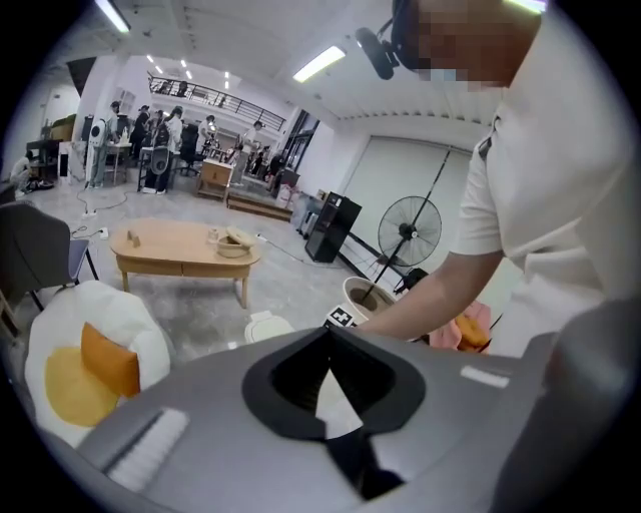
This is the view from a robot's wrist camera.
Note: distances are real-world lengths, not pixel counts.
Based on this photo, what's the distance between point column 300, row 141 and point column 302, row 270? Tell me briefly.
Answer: About 5.82 meters, straight-line.
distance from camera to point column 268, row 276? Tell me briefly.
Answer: Approximately 1.57 meters.
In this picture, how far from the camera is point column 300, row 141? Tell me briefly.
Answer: I'd estimate 5.26 meters.
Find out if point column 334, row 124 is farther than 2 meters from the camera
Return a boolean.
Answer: true
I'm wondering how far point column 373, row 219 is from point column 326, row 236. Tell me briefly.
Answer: Best guess: 1.14 meters.
